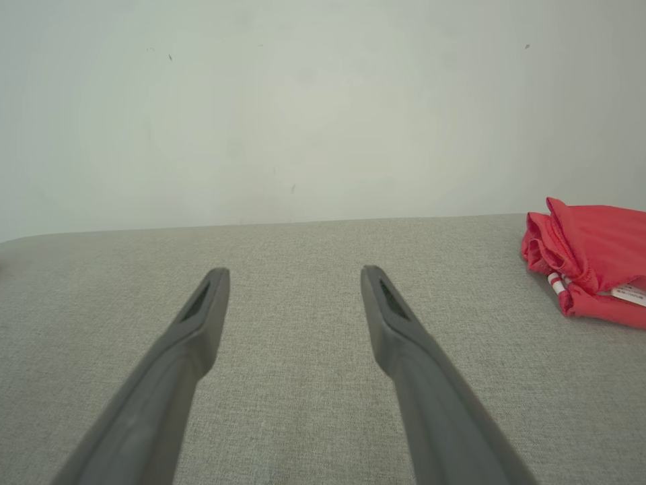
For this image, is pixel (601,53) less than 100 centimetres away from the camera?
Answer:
yes
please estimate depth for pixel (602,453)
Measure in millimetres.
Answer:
176 millimetres
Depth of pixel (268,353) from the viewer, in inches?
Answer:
9.7 inches
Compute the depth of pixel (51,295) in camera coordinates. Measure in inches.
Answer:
13.1 inches
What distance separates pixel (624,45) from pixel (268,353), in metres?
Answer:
0.650 metres
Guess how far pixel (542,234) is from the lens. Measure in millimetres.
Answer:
313 millimetres
